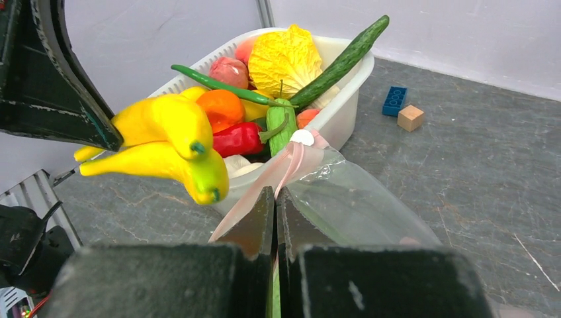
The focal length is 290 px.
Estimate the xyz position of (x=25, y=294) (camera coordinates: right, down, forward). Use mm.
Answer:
(-390, 207, 438)

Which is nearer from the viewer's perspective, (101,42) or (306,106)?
(306,106)

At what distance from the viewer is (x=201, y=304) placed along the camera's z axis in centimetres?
3.0

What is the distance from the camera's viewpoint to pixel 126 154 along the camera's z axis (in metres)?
0.25

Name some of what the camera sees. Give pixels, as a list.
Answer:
- zip-top bag [357,199]

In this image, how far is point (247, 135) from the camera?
0.40m

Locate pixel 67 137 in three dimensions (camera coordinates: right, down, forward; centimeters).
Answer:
(-16.6, -1.8, 22.3)

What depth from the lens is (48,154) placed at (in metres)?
0.64

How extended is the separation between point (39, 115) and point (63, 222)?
409mm

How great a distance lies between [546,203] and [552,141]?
0.399ft

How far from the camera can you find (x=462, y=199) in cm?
40.0

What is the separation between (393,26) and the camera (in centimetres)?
63.2

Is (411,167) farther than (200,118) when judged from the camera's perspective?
Yes

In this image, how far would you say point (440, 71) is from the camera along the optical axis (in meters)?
0.61

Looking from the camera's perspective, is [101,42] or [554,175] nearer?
[554,175]

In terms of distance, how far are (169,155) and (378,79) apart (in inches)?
20.51

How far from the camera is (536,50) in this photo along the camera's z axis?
1.587 feet

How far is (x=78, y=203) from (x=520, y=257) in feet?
2.33
